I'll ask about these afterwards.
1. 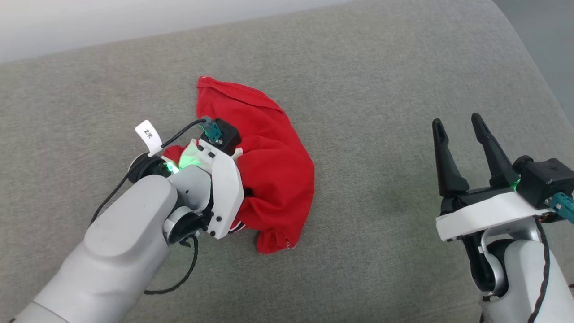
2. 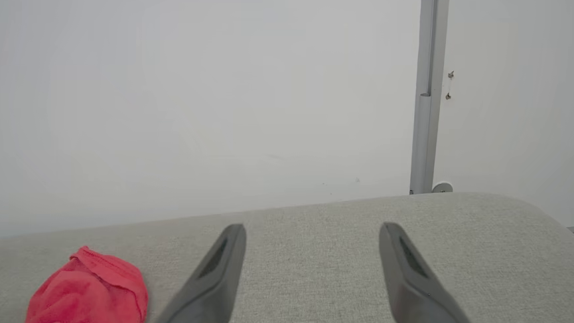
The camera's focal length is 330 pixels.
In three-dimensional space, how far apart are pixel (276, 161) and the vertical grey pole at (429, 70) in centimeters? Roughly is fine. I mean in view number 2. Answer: 31 centimeters
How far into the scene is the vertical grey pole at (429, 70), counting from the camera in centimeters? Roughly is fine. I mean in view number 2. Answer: 57 centimeters
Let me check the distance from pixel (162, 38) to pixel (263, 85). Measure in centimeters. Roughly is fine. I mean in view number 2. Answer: 17 centimeters
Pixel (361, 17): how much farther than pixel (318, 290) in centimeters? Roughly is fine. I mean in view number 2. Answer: 21 centimeters
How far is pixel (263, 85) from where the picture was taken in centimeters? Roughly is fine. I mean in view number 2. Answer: 55 centimeters
